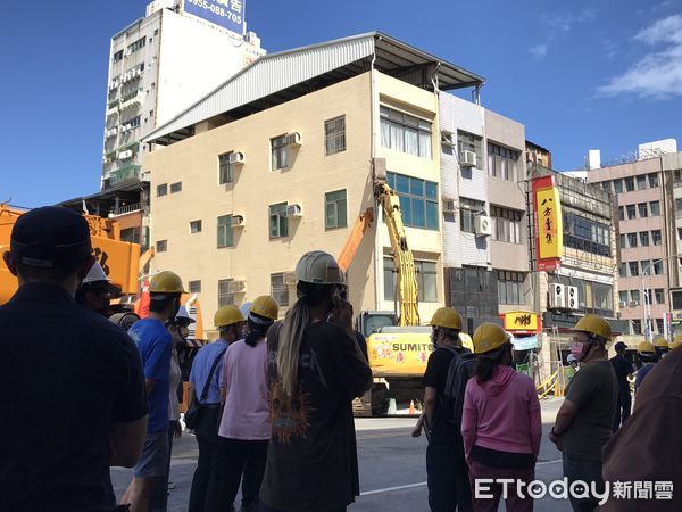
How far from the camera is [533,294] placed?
109 ft

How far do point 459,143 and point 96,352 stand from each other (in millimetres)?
29713

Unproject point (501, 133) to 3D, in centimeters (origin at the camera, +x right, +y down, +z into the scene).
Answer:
(802, -609, 3303)

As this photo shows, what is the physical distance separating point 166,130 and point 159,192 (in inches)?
153

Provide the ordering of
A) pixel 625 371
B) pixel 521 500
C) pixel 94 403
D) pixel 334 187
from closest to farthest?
pixel 94 403 → pixel 521 500 → pixel 625 371 → pixel 334 187

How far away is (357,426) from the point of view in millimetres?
17438

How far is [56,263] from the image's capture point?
2.18 meters

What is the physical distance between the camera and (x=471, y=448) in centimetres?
461

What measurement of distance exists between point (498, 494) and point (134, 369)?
3.06m

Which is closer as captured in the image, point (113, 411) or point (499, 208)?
point (113, 411)

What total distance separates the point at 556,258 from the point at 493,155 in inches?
233

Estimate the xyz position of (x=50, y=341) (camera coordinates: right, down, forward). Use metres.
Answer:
(-0.89, 0.26, 2.04)

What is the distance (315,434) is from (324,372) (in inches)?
11.5

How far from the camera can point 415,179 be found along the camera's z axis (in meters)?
28.3

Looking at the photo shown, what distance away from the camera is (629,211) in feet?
230

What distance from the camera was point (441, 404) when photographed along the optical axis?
5.33 meters

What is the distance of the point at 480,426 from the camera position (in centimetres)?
457

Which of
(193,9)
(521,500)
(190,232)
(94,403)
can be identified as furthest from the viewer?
(193,9)

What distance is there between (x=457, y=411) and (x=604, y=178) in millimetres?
73419

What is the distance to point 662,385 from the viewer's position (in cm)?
141

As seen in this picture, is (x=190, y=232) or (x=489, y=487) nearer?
(x=489, y=487)

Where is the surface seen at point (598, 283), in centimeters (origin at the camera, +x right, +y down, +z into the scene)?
(1516, 164, 3900)
